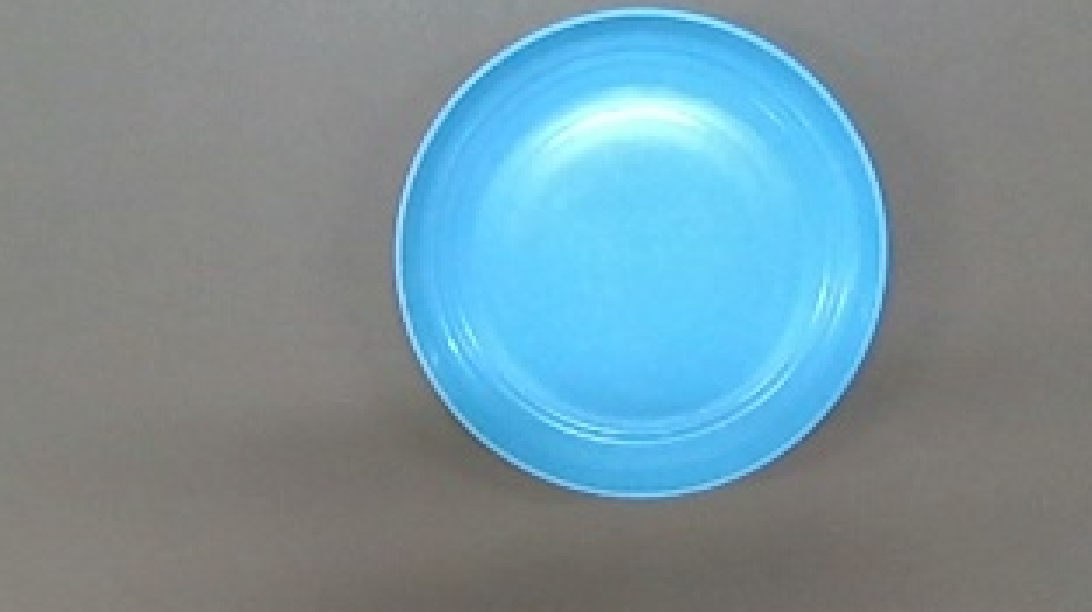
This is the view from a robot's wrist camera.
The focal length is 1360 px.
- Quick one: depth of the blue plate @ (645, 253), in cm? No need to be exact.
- 56 cm
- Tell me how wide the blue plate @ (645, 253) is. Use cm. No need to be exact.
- 20 cm
